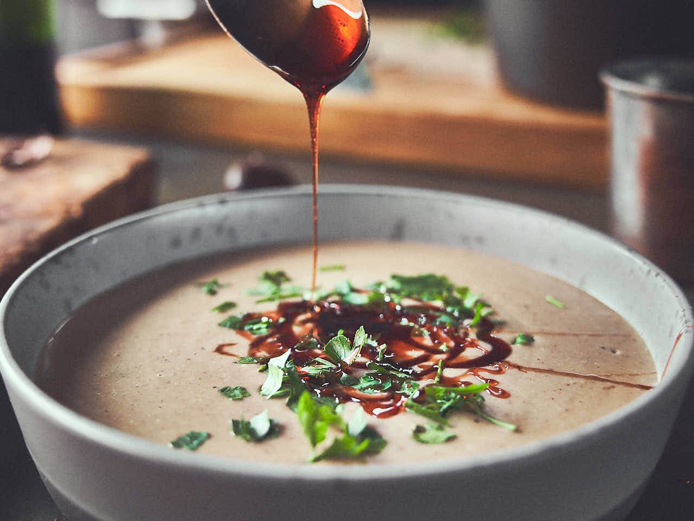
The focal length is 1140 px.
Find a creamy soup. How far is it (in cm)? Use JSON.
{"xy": [194, 359], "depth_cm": 27.6}
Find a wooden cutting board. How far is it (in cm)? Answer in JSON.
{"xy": [370, 123], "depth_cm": 48.8}
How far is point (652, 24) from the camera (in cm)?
43.6
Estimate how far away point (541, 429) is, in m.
0.248
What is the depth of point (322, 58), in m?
0.285
